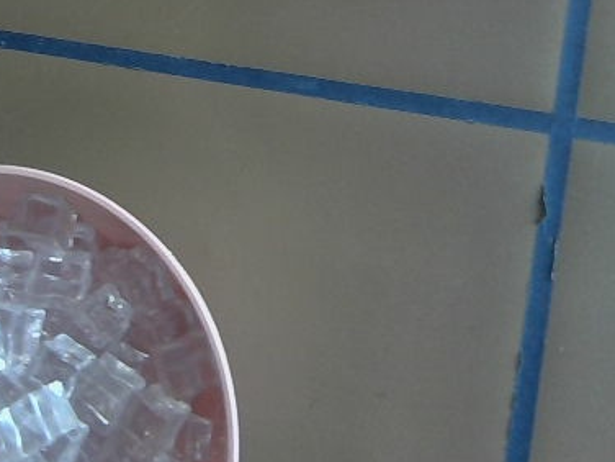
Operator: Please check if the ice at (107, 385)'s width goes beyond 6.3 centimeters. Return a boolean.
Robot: false
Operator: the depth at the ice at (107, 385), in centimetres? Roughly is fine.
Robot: 33 centimeters
